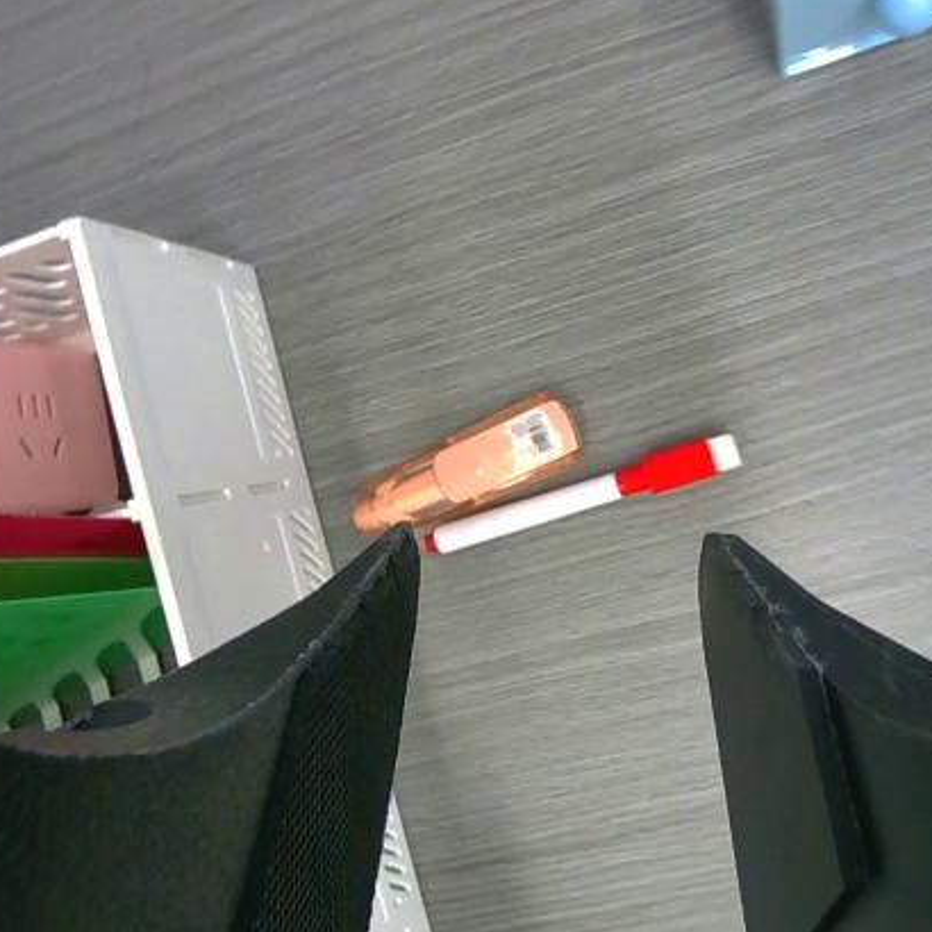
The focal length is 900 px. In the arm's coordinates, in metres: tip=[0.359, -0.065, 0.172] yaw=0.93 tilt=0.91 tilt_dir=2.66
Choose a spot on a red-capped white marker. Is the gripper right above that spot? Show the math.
Red-capped white marker: pixel (578, 492)
Where the gripper would land: (657, 495)
Error right in the image ≈ -0.026 m
Error up in the image ≈ 0.000 m
Image right, in the arm's axes = (cos(yaw), sin(yaw)) = (cos(0.93), sin(0.93)) = (0.598, 0.802)
Image up, in the arm's axes = (-sin(yaw), cos(yaw)) = (-0.802, 0.598)
Move = error right · image right + error up · image up = -0.026 · (0.598, 0.802) + 0.000 · (-0.802, 0.598) = (-0.016, -0.021) m
Target = tip + move = (0.359, -0.065) + (-0.016, -0.021) = (0.343, -0.086) m
Length of the move = √((-0.016)² + (-0.021)²) = 0.026 m
Lined up (within 0.02 m)? 0.026 ≥ 0.02, so no
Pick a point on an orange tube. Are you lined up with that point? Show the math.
Orange tube: pixel (467, 464)
Where the gripper would land: (657, 495)
Error right in the image ≈ -0.064 m
Error up in the image ≈ 0.009 m
Image right, in the arm's axes = (cos(yaw), sin(yaw)) = (cos(0.93), sin(0.93)) = (0.598, 0.802)
Image up, in the arm's axes = (-sin(yaw), cos(yaw)) = (-0.802, 0.598)
Move = error right · image right + error up · image up = -0.064 · (0.598, 0.802) + 0.009 · (-0.802, 0.598) = (-0.045, -0.046) m
Target = tip + move = (0.359, -0.065) + (-0.045, -0.046) = (0.314, -0.111) m
Length of the move = √((-0.045)² + (-0.046)²) = 0.064 m
Lined up (within 0.02 m)? 0.064 ≥ 0.02, so no
